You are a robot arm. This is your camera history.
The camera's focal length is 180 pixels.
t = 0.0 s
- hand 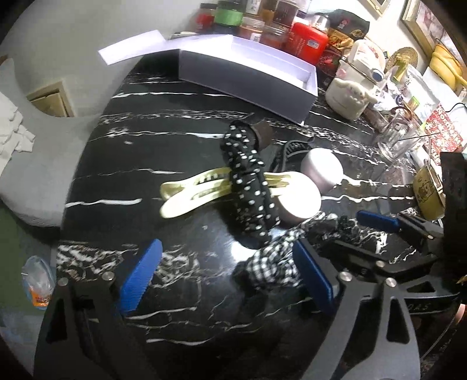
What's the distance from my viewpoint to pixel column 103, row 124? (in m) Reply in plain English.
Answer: The camera is separated from pixel column 103, row 124 by 0.188 meters.
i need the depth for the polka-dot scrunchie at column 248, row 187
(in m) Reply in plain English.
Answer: The polka-dot scrunchie at column 248, row 187 sits 0.131 meters from the camera.
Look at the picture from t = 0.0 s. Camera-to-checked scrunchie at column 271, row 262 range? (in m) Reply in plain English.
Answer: The checked scrunchie at column 271, row 262 is at a depth of 0.113 meters.
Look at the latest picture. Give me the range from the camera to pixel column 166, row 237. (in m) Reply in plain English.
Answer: From the lens, pixel column 166, row 237 is about 0.138 meters away.
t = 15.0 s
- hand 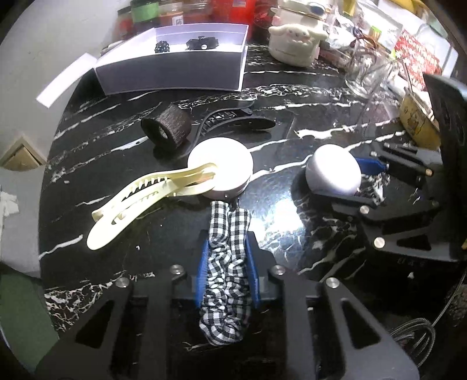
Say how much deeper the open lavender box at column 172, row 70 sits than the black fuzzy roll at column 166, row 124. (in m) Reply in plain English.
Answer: The additional distance from the camera to the open lavender box at column 172, row 70, beyond the black fuzzy roll at column 166, row 124, is 0.057 meters.
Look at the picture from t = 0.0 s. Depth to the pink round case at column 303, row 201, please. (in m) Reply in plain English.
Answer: The estimated depth of the pink round case at column 303, row 201 from the camera is 0.155 meters.
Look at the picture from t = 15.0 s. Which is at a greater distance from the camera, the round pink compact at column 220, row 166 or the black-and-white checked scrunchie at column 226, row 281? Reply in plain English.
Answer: Of the round pink compact at column 220, row 166 and the black-and-white checked scrunchie at column 226, row 281, the one with the larger depth is the round pink compact.
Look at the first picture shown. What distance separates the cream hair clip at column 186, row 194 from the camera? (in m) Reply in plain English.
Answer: The distance from the camera to the cream hair clip at column 186, row 194 is 0.132 meters.
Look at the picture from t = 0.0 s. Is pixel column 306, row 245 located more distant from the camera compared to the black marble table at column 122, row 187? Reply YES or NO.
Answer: NO
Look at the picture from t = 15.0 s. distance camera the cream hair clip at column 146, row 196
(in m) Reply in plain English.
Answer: The distance between the lens and the cream hair clip at column 146, row 196 is 0.122 meters.
